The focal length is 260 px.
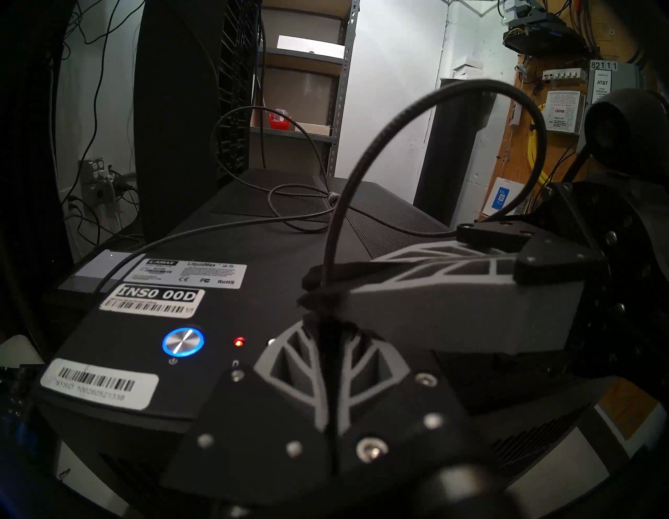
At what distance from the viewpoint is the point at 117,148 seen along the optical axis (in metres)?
1.157

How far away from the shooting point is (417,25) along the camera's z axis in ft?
4.361

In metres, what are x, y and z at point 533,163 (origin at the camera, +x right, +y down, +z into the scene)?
(0.900, -0.419, 1.007)

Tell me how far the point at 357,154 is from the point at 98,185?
143.9 centimetres

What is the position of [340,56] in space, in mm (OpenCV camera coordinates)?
(40, -991, 1145)

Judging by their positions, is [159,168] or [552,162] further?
[552,162]

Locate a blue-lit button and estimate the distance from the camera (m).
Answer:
[183,341], 0.105 m

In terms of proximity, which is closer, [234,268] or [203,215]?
[234,268]

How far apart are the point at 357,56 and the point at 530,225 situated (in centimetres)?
175.4

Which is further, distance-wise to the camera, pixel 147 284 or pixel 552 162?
pixel 552 162

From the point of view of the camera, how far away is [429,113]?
5.180 feet

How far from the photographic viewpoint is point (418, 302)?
0.254ft

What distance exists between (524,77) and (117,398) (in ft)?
5.413

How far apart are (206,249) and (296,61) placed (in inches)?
56.81

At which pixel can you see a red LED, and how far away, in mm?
[239,341], 112 mm

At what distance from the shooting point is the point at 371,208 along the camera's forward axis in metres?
0.388

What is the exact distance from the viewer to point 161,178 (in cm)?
38.5

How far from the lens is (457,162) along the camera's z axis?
1.468 metres

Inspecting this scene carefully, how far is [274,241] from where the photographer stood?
8.62 inches

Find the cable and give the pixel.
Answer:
[369,156]
